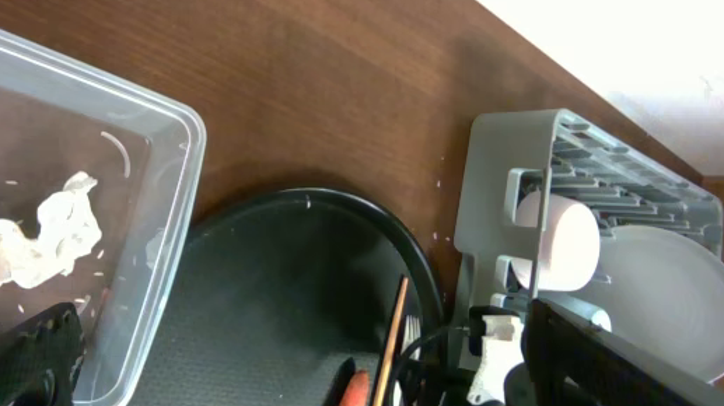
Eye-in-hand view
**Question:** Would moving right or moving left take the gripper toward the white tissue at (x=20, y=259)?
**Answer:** Left

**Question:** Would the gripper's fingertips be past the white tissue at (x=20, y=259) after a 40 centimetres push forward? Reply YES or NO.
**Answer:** YES

